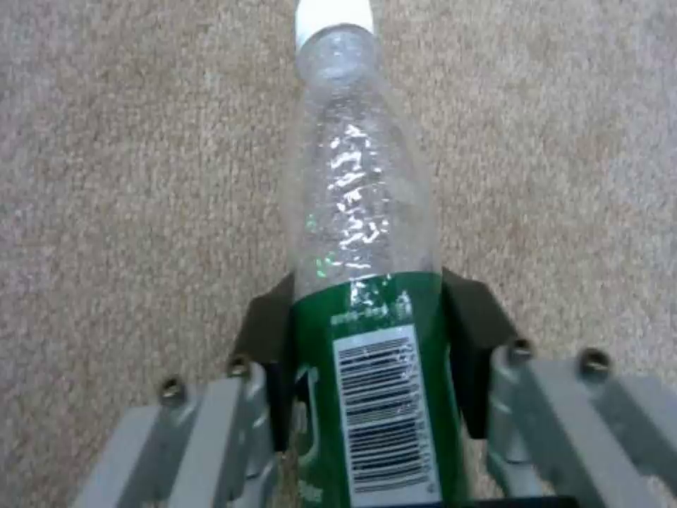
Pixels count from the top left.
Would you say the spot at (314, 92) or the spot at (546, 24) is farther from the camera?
The spot at (546, 24)
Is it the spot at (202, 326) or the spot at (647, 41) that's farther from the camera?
The spot at (647, 41)
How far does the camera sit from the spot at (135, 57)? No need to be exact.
6 inches
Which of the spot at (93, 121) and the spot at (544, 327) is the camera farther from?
The spot at (544, 327)
